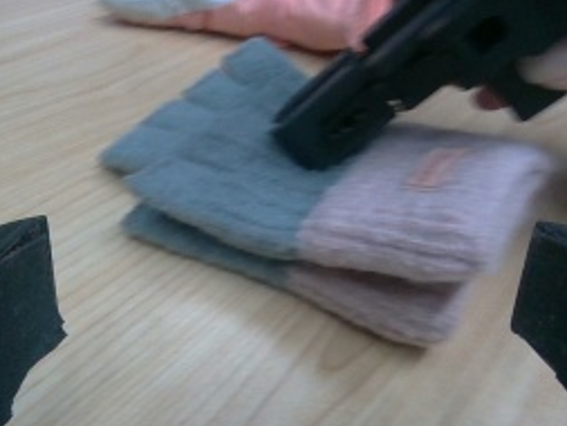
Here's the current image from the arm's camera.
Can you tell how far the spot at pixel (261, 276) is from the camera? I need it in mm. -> Around 163 millimetres.
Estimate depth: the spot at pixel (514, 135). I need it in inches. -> Around 9.7 inches.
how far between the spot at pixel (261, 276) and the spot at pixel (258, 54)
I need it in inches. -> Around 4.5 inches.
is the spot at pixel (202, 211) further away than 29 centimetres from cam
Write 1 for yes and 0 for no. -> 0
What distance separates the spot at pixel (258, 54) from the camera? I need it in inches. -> Around 8.9 inches.
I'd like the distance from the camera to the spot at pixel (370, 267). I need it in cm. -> Around 14.2 centimetres.
